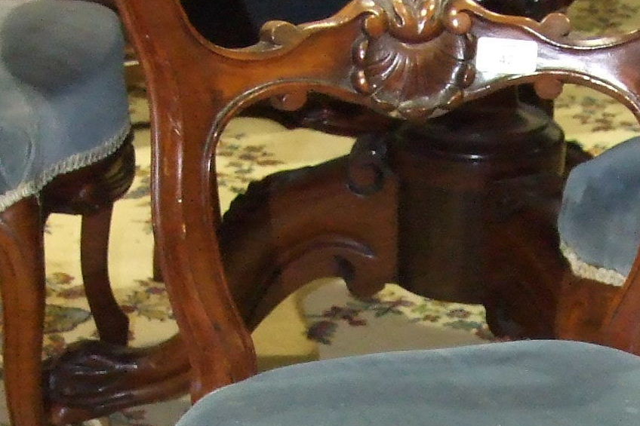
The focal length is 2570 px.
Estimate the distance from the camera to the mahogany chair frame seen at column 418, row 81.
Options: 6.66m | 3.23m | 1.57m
1.57m
